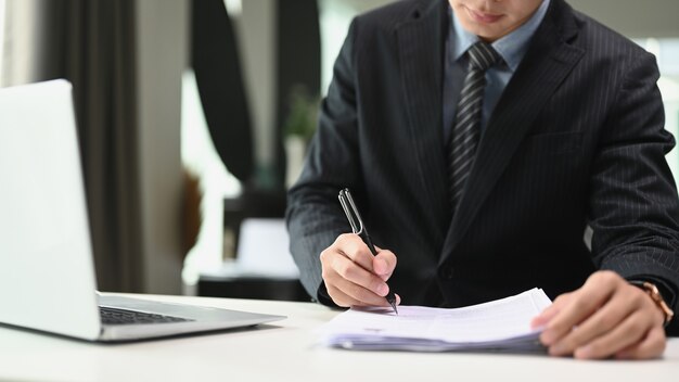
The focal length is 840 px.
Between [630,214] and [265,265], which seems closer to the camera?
[630,214]

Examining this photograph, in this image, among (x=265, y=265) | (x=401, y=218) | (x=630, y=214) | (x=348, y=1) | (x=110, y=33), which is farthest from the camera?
(x=348, y=1)

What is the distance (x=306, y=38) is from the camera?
627 centimetres

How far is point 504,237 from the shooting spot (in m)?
1.65

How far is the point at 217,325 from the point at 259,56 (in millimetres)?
5243

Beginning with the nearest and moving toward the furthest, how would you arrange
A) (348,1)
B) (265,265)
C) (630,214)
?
(630,214) < (265,265) < (348,1)

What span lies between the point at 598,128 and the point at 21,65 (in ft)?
8.29

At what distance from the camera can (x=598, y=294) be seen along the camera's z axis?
3.18 ft

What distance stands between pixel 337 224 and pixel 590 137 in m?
0.51

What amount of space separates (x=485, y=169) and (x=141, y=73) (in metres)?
3.13

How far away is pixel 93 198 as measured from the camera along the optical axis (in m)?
3.84

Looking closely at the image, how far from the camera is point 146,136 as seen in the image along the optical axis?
14.7 ft

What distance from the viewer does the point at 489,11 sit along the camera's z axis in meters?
1.58

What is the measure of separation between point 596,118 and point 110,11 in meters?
2.92

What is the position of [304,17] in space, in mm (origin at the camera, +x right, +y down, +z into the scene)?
(-262, -1284, 6262)

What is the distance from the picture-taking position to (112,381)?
0.81m

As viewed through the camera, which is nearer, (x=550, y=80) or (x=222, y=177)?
(x=550, y=80)

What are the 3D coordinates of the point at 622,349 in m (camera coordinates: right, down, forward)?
(0.33, 0.18, 0.98)

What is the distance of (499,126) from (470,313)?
0.53 metres

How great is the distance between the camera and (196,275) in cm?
517

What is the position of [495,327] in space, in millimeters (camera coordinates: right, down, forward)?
(195, 171, 1059)

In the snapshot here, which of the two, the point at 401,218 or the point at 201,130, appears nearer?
the point at 401,218

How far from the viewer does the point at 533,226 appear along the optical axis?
1.66 m
